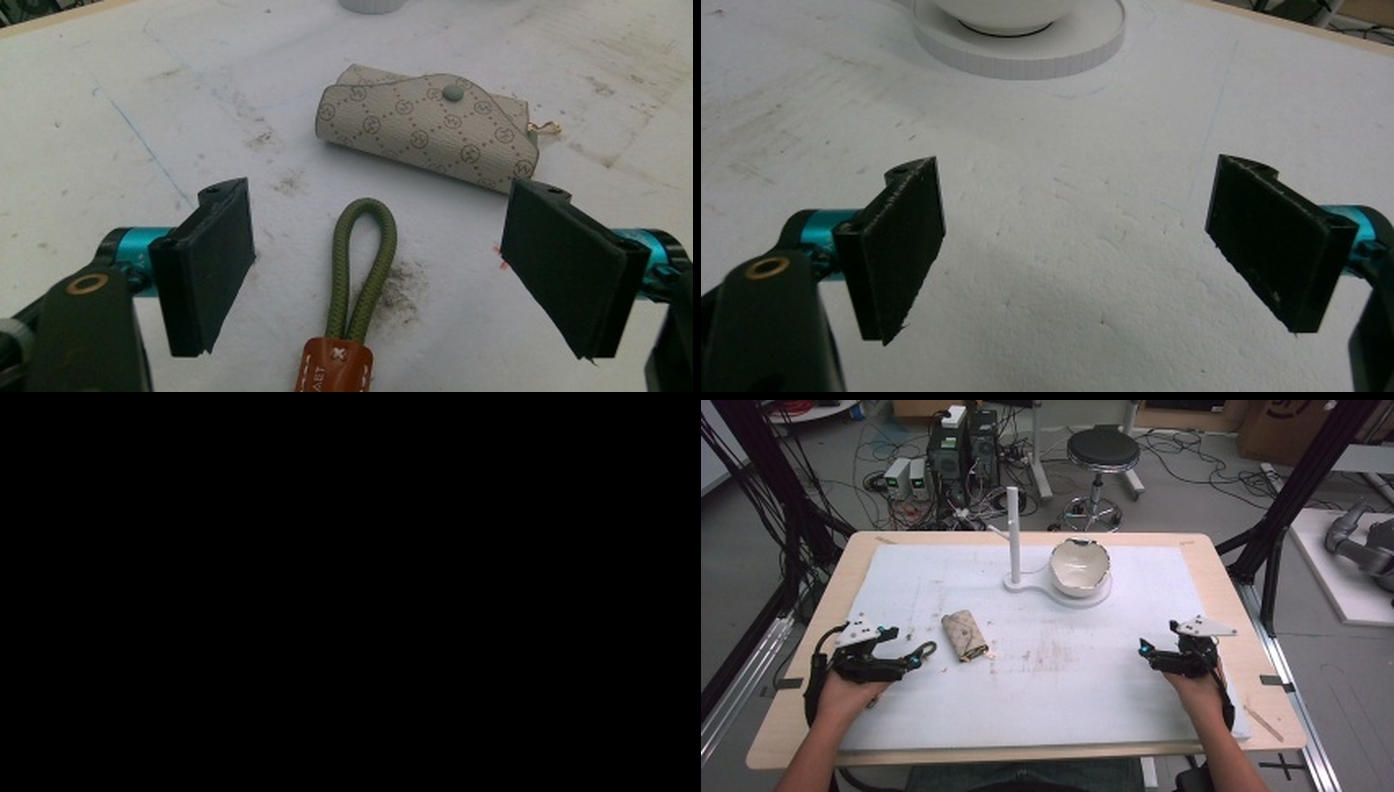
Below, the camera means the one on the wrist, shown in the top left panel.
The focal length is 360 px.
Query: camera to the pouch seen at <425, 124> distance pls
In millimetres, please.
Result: Around 172 millimetres
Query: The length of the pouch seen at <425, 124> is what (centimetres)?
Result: Around 10.6 centimetres
